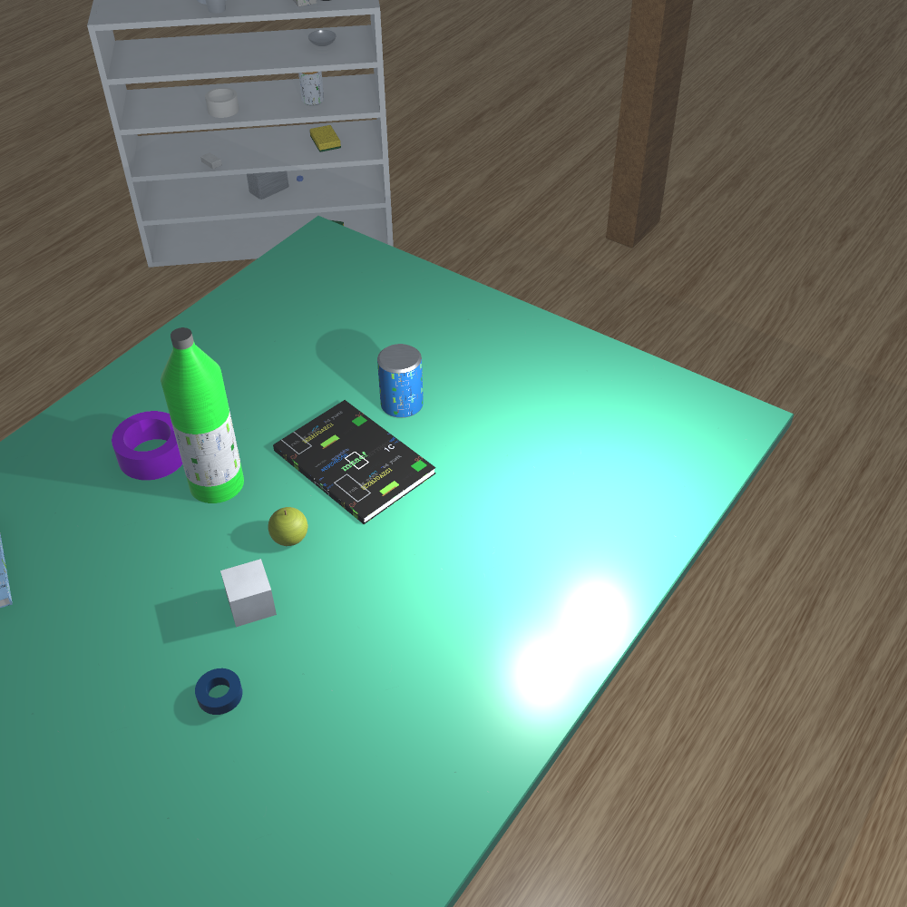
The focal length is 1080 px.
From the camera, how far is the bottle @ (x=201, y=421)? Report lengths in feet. 5.2 feet.
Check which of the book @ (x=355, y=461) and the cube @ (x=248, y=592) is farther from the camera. The book.
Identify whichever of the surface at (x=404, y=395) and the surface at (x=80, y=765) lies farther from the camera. The surface at (x=404, y=395).
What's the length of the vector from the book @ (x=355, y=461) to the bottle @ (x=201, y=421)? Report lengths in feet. 0.9 feet.
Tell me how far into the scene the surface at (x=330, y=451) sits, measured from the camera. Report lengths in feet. 5.9 feet.
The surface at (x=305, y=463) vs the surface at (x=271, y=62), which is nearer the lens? The surface at (x=305, y=463).
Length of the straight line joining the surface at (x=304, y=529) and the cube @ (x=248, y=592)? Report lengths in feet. 0.5 feet.
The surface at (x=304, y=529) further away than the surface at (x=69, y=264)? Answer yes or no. No.
